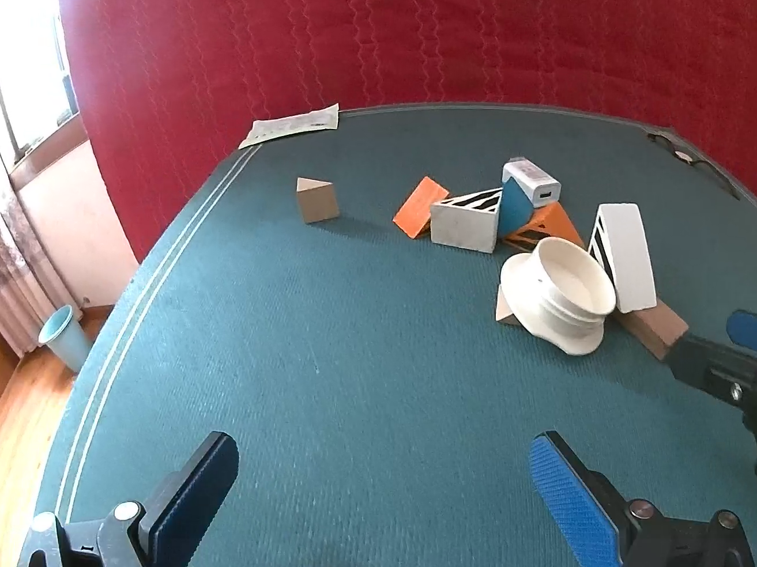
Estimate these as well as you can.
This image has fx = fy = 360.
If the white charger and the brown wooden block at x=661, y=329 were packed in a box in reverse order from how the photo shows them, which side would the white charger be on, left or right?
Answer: Right
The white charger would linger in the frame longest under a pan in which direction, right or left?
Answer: Right
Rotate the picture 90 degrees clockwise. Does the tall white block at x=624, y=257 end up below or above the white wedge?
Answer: Below
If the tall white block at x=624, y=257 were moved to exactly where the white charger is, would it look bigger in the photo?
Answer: No
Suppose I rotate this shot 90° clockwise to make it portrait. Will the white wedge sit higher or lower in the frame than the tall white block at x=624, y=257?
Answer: Higher
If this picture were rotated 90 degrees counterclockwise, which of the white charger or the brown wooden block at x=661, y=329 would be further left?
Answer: The white charger
